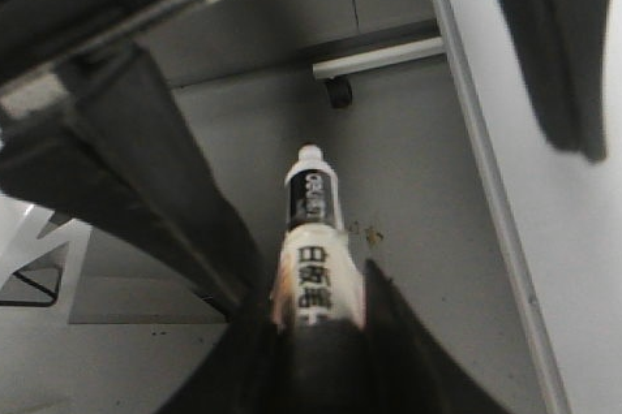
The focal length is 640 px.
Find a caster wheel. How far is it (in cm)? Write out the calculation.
Position in the image: (340, 94)
Endpoints: (336, 77), (344, 109)
Apparent span = √((344 - 336)² + (109 - 77)²) = 33 px
Actual span ≈ 6.8 cm
Distance from the camera = focal length × actual span / apparent span = 640 × 6.8 / 33 = 131.9 cm
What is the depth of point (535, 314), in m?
0.404
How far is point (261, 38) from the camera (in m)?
1.221
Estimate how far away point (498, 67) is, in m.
0.453
